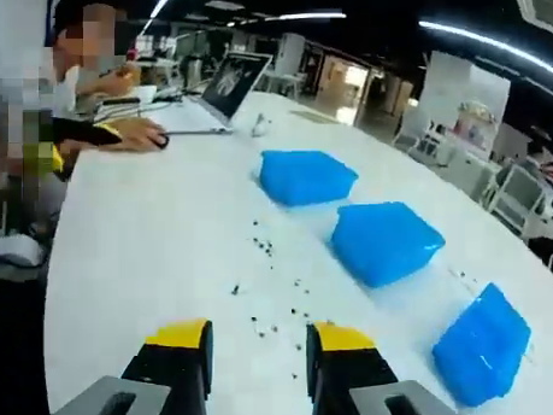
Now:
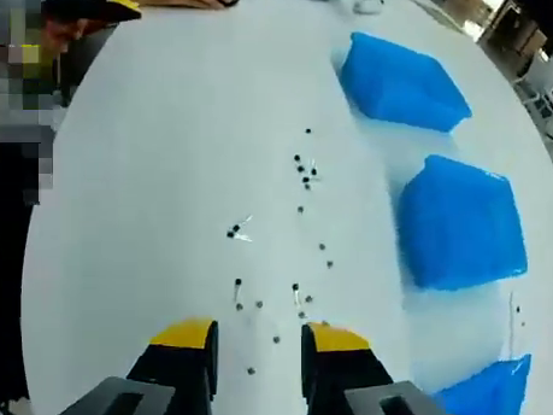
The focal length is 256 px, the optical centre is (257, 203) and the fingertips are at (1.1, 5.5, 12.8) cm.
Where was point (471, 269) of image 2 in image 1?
[403, 261]
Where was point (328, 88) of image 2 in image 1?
[256, 195]
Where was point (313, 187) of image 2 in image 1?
[273, 254]
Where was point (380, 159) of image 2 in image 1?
[308, 227]
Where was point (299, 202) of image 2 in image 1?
[269, 264]
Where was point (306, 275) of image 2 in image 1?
[295, 302]
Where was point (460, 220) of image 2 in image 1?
[377, 233]
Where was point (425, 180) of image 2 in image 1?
[344, 224]
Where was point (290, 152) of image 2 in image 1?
[249, 237]
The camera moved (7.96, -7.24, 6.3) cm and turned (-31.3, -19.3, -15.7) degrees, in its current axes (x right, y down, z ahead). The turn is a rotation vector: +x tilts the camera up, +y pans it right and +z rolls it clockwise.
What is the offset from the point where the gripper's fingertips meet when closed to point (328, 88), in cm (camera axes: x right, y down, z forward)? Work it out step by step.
Same point in image 1: (256, 195)
Lens distortion: too large to triangulate
Depth by eye ≈ 27.8 cm
Right of the camera ≈ 8.5 cm
Down from the camera ≈ -13.8 cm
From the fingertips = (right, down, depth) − fingertips = (8.5, -13.8, 27.8) − (1.1, 5.5, 12.8) = (7.4, -19.3, 15.0) cm
Between the fingers? no
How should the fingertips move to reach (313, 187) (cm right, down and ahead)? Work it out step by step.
Same point in image 1: (273, 254)
Lens distortion: small
Without the rotation = (273, 254) rotated by (31.3, 19.3, 15.7) degrees = (373, 125)
Shift in y = 125 − 187 = -62 px
Pixels from centre = 125 − 203 = -78 px
Depth = (focal length × move down − pixels from centre × move ahead) / shift = (256 × (-7.24) − (-78) × 6.3) / (-62) = (-1853.44 − (-491.4)) / (-62) = -1362.04 / (-62) = 22.0 cm
Right of the camera = (x − centre x) × depth / focal length = (313 − 257) × 22.0 / 256 = 4.8 cm
Down from the camera = (y − centre y) × depth / focal length = (187 − 203) × 22.0 / 256 = -1.4 cm
From the fingertips = (right, down, depth) − fingertips = (4.8, -1.4, 22.0) − (1.1, 5.5, 12.8) = (3.7, -6.9, 9.2) cm
Between the fingers? no
